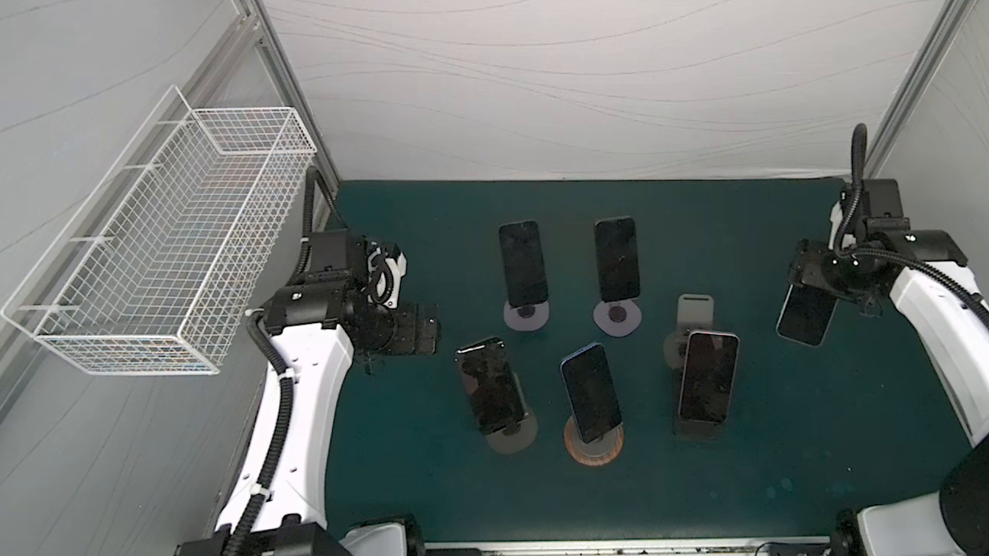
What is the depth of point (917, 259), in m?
0.566
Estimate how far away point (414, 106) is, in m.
1.130
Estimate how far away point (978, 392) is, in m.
0.476
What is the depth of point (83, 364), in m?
0.592
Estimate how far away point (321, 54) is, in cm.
102.3
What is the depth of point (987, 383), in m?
0.464
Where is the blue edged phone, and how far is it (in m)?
(587, 379), 0.791 m
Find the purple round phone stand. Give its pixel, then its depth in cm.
(617, 318), 102.3 cm
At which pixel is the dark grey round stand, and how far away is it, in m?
(517, 438), 0.879 m
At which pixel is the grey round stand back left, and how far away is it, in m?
(533, 318), 1.025 m
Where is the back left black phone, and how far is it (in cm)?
(524, 267), 96.0 cm
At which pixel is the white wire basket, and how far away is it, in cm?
(167, 262), 70.4 cm
